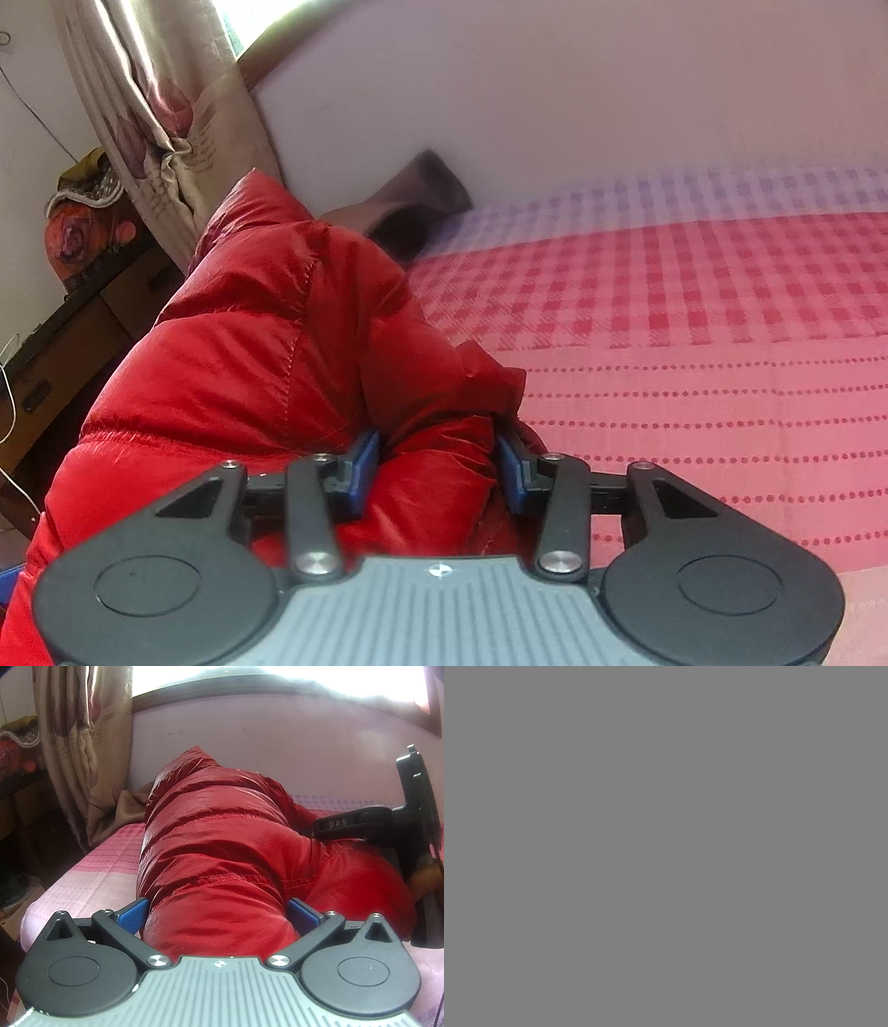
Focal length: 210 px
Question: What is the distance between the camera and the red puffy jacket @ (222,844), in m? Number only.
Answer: 0.165

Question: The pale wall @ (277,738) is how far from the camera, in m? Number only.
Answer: 0.527

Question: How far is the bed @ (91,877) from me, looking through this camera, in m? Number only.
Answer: 0.356

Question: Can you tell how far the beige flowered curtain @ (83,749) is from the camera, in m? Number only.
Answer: 0.504

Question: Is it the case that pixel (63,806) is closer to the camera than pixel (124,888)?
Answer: No.

